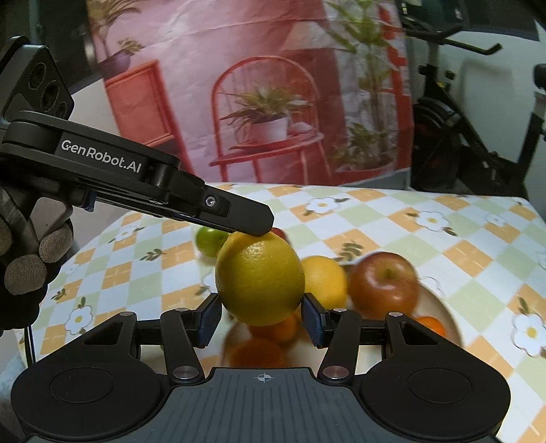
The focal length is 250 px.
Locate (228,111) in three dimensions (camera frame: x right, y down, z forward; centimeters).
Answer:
(-11.4, -44.3, 80.4)

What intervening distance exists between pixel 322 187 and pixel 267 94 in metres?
0.543

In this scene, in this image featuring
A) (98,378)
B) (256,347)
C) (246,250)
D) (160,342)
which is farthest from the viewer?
(256,347)

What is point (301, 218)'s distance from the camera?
1.265ft

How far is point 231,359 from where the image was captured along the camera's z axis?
18.0cm

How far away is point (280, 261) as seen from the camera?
0.122 meters

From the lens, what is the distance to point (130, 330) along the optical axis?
7.3 cm

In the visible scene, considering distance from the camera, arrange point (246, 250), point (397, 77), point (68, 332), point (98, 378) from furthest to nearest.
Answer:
point (397, 77), point (68, 332), point (246, 250), point (98, 378)

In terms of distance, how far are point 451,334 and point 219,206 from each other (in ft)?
0.642

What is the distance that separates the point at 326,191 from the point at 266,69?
600mm

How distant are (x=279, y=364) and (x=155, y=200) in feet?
0.482

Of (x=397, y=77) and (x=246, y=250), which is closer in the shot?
(x=246, y=250)

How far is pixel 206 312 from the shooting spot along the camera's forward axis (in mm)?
108

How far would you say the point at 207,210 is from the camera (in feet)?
0.379

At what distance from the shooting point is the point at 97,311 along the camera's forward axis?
0.295 m

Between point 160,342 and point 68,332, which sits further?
point 68,332

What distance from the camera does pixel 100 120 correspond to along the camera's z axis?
92.2 centimetres

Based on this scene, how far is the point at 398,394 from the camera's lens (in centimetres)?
4.5

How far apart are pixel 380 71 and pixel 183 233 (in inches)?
40.51

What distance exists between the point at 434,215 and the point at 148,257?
1.474ft

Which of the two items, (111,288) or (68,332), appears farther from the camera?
(111,288)

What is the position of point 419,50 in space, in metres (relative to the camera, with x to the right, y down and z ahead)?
(0.753, -0.899, 0.788)

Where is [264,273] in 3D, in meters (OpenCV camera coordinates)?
(0.001, 0.016, 0.119)
